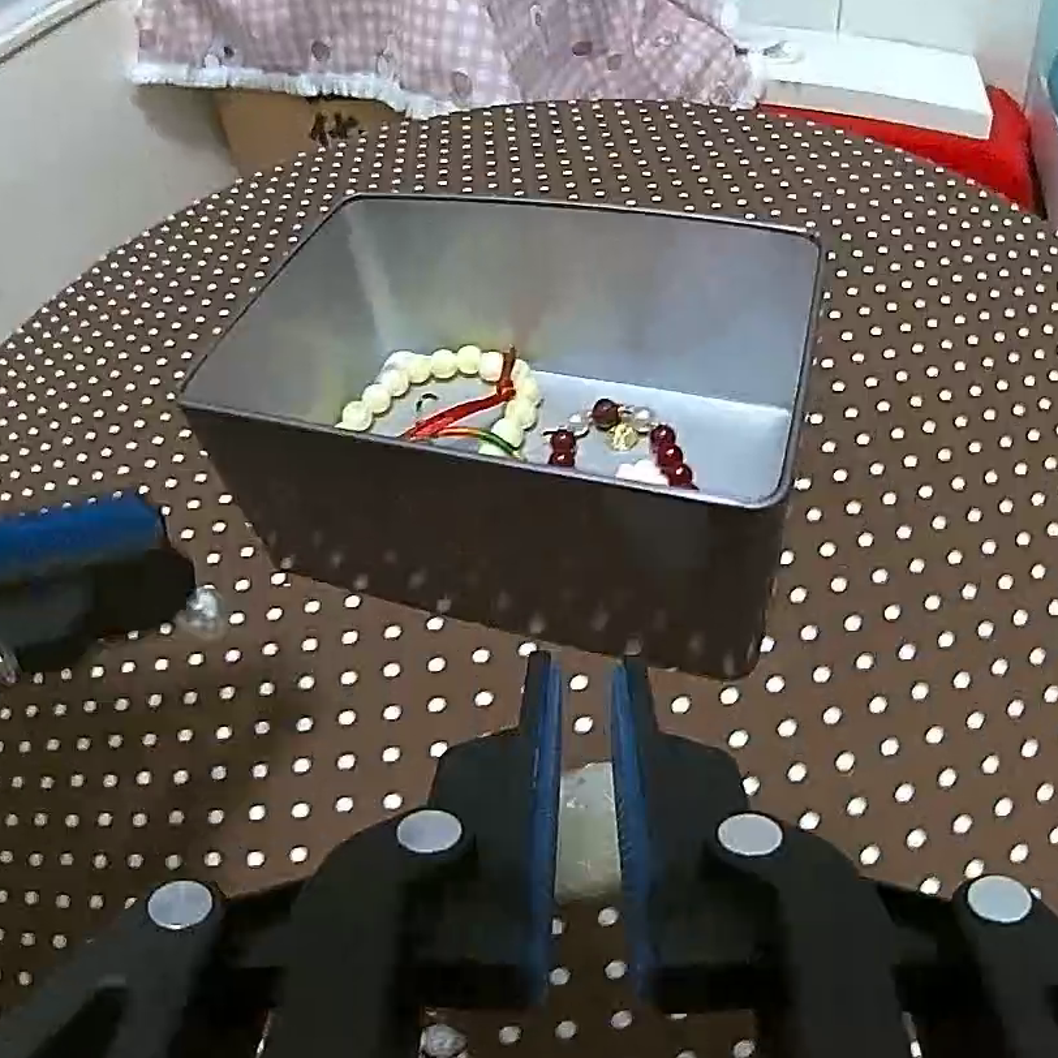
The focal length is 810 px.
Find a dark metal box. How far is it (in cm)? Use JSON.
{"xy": [519, 543], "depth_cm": 17.2}
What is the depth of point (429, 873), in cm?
7.3
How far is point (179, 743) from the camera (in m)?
0.189
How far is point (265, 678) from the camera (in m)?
0.201
